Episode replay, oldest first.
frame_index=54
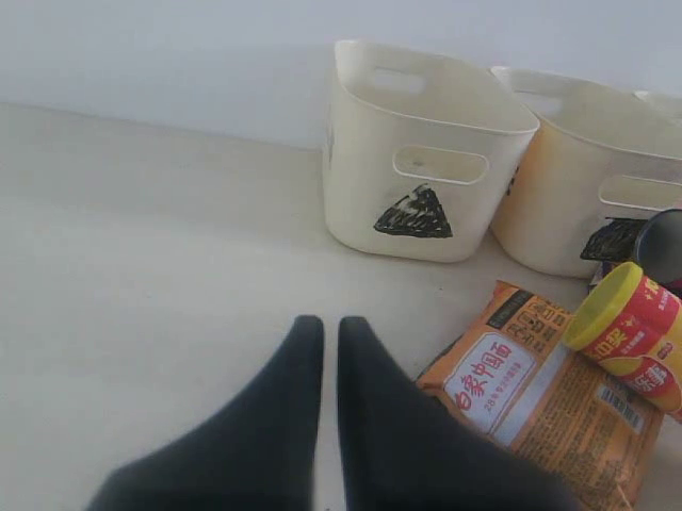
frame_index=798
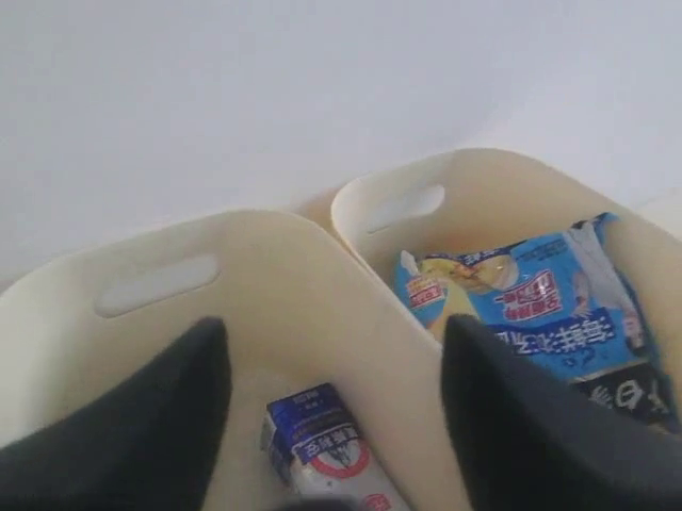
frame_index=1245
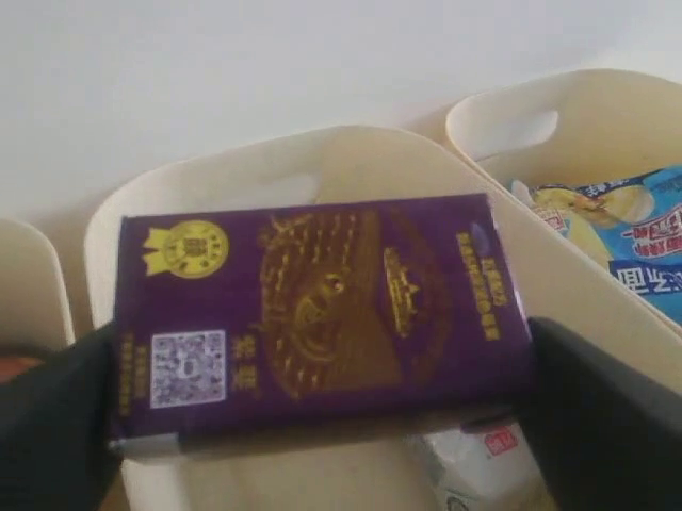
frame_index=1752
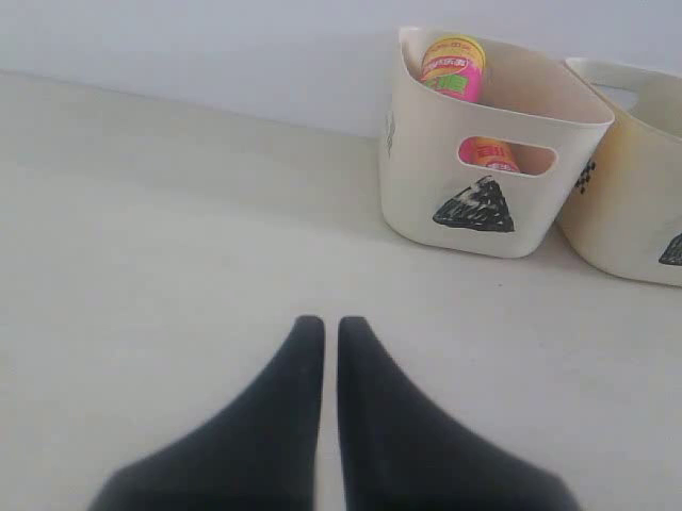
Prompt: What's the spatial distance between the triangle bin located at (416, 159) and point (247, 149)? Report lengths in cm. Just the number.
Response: 22.4

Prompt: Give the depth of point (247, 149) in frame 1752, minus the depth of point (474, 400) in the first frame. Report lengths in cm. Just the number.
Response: 26.2

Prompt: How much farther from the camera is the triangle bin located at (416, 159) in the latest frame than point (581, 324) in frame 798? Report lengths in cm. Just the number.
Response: 9.7

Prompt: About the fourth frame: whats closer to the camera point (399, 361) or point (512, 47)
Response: point (399, 361)

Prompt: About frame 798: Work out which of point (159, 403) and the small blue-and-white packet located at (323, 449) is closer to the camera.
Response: point (159, 403)

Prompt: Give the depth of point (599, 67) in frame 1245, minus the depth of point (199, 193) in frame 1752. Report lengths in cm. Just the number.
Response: -13.2

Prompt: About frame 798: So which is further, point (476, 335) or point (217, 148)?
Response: point (217, 148)

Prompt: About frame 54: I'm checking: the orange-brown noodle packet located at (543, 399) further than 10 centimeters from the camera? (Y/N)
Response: Y

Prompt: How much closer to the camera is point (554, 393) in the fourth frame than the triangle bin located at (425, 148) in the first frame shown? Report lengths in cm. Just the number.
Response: 7.8

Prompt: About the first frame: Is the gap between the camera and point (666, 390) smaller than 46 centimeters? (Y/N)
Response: Y

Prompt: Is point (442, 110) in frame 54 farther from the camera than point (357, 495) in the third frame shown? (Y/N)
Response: Y

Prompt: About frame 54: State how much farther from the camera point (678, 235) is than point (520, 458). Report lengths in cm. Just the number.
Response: 15.7

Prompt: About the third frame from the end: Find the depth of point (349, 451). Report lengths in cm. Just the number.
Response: 29.5

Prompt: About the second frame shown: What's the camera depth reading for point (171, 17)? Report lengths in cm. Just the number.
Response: 22.7

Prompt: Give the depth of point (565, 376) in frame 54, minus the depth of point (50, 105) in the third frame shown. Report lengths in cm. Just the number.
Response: 13.4

